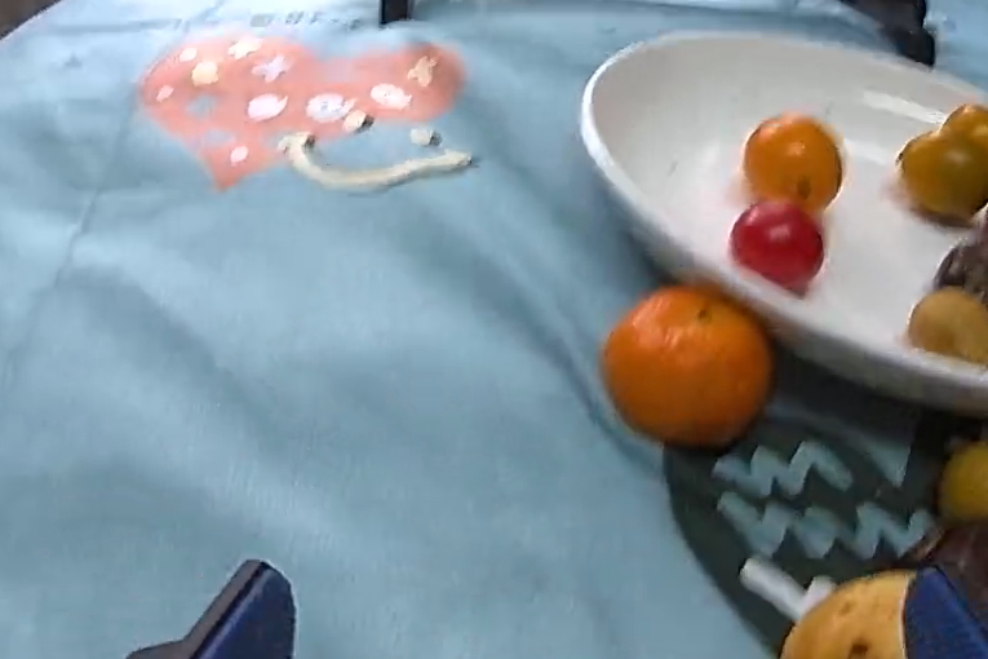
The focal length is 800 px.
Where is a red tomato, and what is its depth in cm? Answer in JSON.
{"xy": [778, 238], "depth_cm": 23.3}
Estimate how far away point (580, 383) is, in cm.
22.2
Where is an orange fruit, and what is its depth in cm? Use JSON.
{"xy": [685, 361], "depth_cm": 19.8}
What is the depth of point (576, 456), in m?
0.206
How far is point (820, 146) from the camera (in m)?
0.272
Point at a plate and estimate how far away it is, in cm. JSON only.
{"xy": [670, 110], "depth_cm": 33.0}
